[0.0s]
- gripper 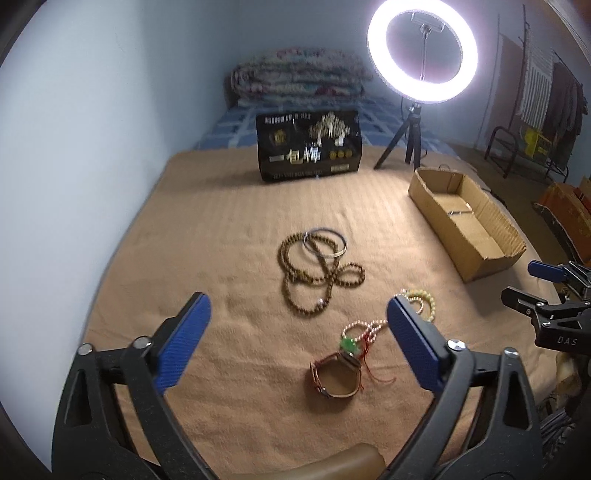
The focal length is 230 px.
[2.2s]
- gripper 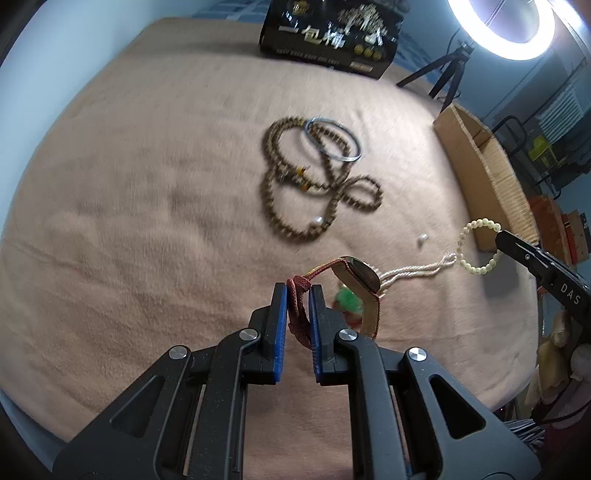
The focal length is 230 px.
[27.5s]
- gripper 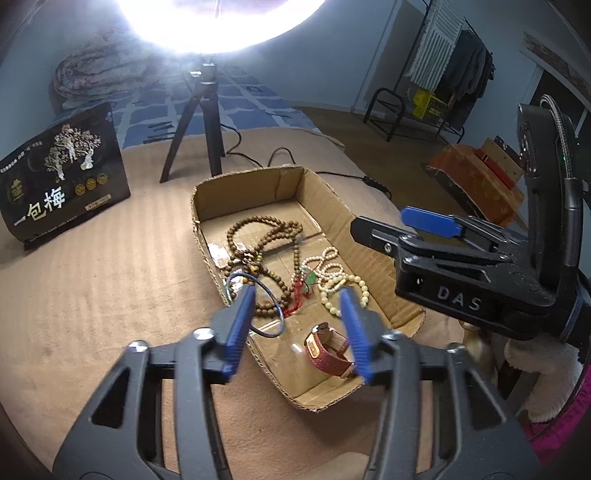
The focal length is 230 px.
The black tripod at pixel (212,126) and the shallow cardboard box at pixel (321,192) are 17.8 centimetres apart.
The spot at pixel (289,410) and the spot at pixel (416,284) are 18.0 centimetres apart.
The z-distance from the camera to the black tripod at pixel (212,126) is 27.1 centimetres.
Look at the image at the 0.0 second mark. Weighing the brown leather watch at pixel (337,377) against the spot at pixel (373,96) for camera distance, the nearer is the brown leather watch at pixel (337,377).
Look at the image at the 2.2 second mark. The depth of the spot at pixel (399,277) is 20.1 centimetres.
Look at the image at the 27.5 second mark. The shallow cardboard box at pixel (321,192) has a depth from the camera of 31.1 centimetres.
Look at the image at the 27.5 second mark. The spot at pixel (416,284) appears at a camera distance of 9.0 centimetres.
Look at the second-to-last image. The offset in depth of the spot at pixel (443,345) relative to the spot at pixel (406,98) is -17.4 centimetres.
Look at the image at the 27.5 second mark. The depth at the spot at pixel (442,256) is 9.3 centimetres.
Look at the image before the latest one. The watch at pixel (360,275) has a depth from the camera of 12.9 centimetres.
